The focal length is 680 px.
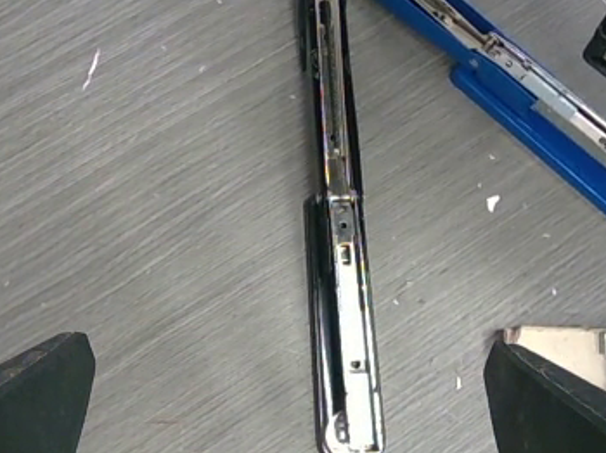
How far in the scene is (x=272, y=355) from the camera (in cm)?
36.9

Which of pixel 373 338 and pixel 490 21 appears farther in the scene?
pixel 490 21

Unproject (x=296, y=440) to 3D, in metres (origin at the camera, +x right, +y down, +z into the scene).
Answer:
(-0.003, 0.116, 0.362)

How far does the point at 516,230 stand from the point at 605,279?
0.061 metres

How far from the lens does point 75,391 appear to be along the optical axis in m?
0.137

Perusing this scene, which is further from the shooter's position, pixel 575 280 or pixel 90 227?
pixel 575 280

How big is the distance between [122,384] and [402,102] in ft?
0.740

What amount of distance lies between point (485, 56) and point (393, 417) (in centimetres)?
20.9

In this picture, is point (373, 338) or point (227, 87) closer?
point (373, 338)

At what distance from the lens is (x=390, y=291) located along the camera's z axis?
1.259 feet

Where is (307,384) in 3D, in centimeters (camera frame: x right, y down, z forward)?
(0.2, 8.7, 36.9)

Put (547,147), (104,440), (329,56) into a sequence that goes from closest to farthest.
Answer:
(104,440)
(329,56)
(547,147)

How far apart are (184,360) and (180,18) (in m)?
0.195

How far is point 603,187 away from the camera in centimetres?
40.1

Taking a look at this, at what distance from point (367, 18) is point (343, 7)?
0.031m

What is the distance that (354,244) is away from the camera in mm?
360

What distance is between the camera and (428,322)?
0.383 m

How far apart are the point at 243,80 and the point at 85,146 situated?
96 millimetres

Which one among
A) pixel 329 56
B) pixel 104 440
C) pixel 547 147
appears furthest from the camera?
pixel 547 147

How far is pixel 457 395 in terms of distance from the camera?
0.378 metres

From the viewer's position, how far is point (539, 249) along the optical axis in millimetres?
399

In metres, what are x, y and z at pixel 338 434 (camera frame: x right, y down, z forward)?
(0.019, 0.112, 0.360)

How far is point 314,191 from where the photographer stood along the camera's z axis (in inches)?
15.29
